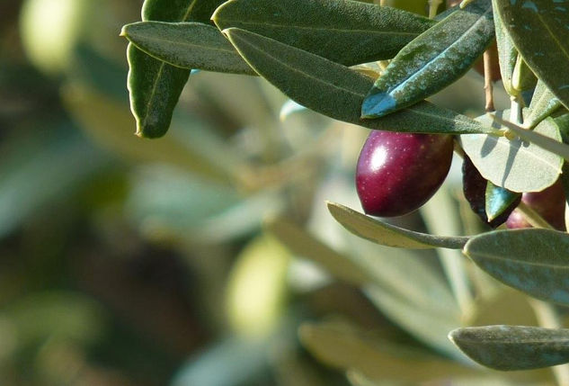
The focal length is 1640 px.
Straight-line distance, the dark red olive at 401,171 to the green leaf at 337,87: 3 centimetres.
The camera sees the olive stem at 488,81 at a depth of 31 centimetres.
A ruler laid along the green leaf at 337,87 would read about 5 centimetres.
